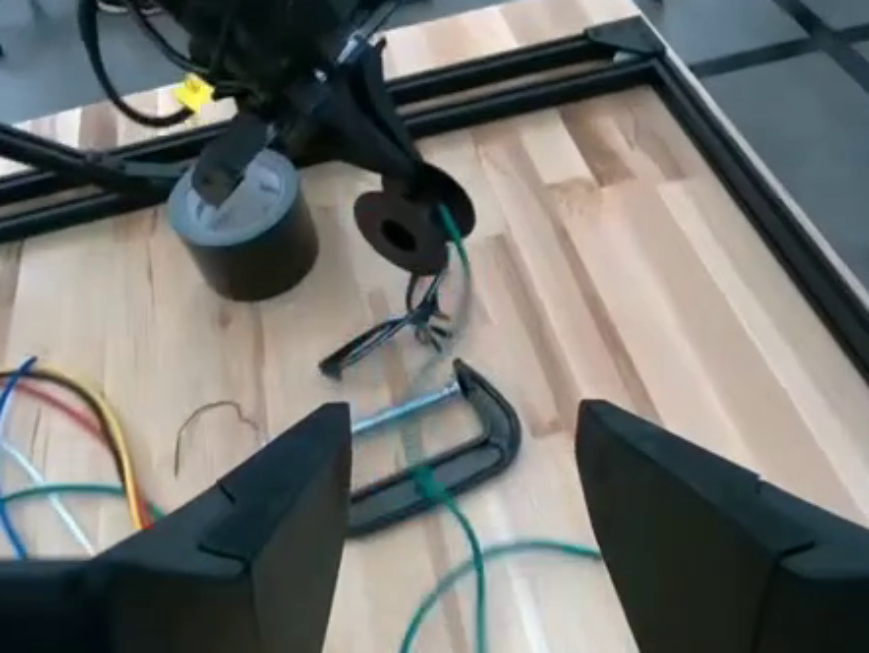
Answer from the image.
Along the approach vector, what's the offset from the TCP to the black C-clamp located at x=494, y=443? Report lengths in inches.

The black C-clamp located at x=494, y=443 is 10.9 in ahead.

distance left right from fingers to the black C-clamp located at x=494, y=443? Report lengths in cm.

My estimate is 5.0 cm right.

